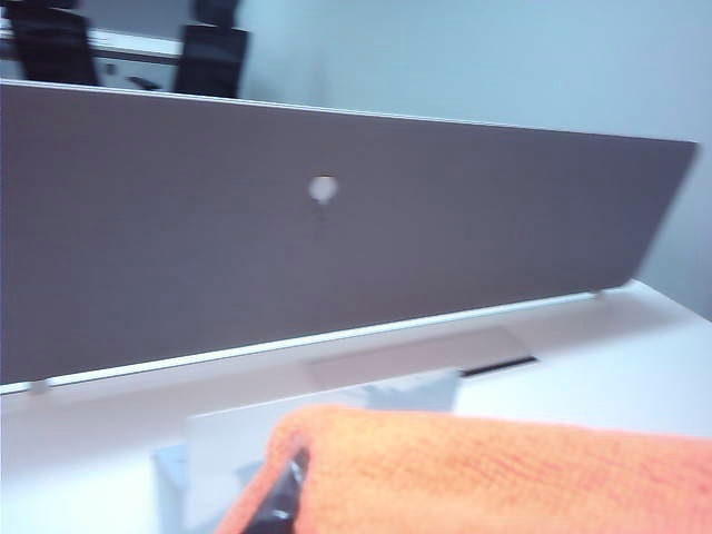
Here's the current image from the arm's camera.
Looking at this photo, what's the depth of the spot at pixel (140, 36)? Use inches.
Answer: Roughly 132.2 inches
I need to know if the spot at pixel (446, 55) is closer than 100 inches to the camera.
Answer: Yes
Estimate the camera's range to the spot at pixel (616, 398). Use inches.
Answer: Roughly 30.2 inches
Taking depth into account, what's the distance between the spot at pixel (140, 36) and the spot at pixel (124, 338)? Use inches.
Answer: Roughly 134.6 inches
Hey, which is nearer the camera, the spot at pixel (298, 81) or the spot at pixel (650, 318)?
Answer: The spot at pixel (650, 318)
Range to the spot at pixel (124, 338)? Use inches.
Answer: Roughly 23.5 inches
Estimate the camera's range to the spot at pixel (211, 435). Use inches.
Answer: Roughly 11.7 inches
How far is the spot at pixel (211, 435) from the spot at pixel (650, 318)? Use inches.
Answer: Roughly 39.1 inches
